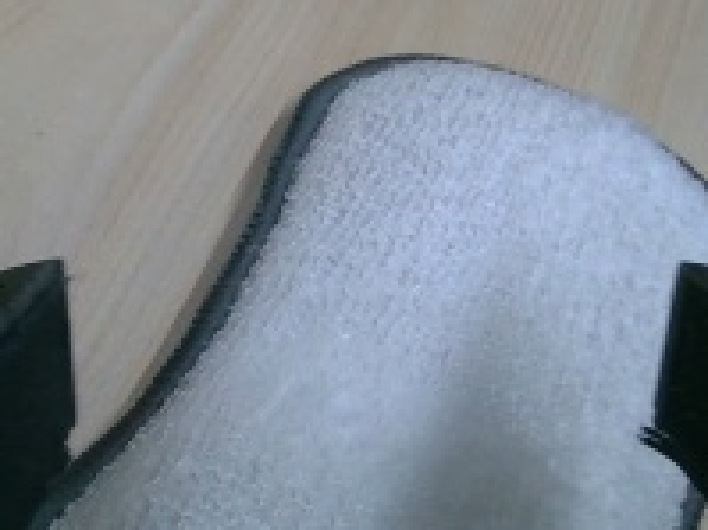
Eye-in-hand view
### Need depth of the insole at pixel (435, 428) from the camera.
(a) 13.6 cm
(b) 9.4 cm
(a) 13.6 cm

### Work out how far the spot at pixel (642, 297) is from the camera's viewpoint.
(a) 114.4 cm
(b) 30.4 cm
(c) 15.7 cm
(d) 59.0 cm
(c) 15.7 cm

### How far is the insole at pixel (435, 428) to the spot at pixel (104, 350)?
(a) 3.0 cm
(b) 5.9 cm
(b) 5.9 cm

